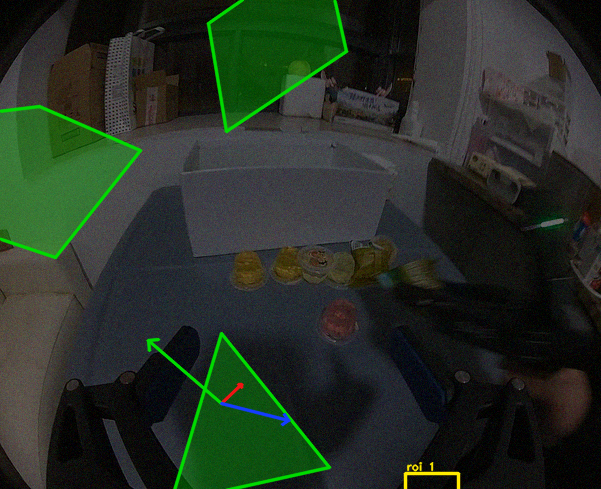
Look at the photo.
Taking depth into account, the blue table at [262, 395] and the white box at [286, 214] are 0.212 m apart.
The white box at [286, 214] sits 0.293 m from the camera.
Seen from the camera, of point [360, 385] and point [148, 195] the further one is point [148, 195].
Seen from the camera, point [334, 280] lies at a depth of 0.280 m.
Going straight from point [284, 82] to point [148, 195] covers 0.662 m.
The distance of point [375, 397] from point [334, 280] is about 0.148 m.
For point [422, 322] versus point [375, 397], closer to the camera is point [375, 397].
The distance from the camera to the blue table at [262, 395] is 0.170 m.
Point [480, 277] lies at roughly 0.981 m from the camera.
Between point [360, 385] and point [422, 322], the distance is 0.121 m.
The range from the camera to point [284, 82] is 0.707 m.
